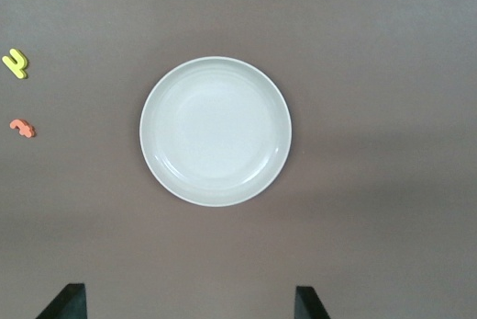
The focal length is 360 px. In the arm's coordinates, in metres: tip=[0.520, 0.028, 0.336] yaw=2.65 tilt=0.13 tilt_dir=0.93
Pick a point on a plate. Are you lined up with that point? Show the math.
Plate: at (216, 128)
Going straight down, the gripper lands at: (210, 149)
Gap right in the picture ≈ 0.008 m
Gap up in the picture ≈ 0.029 m
Picture right, in the arm's axes = (cos(yaw), sin(yaw)) = (cos(2.65), sin(2.65)) = (-0.882, 0.472)
Picture up, in the arm's axes = (-sin(yaw), cos(yaw)) = (-0.472, -0.882)
Move = gap right × picture right + gap up × picture up = 0.008 × (-0.882, 0.472) + 0.029 × (-0.472, -0.882) = (-0.021, -0.022) m
New position = tip + move = (0.520, 0.028) + (-0.021, -0.022) = (0.499, 0.006) m
Length of the move = √((-0.021)² + (-0.022)²) = 0.030 m
Lined up (within 0.02 m)? 0.030 ≥ 0.02, so no
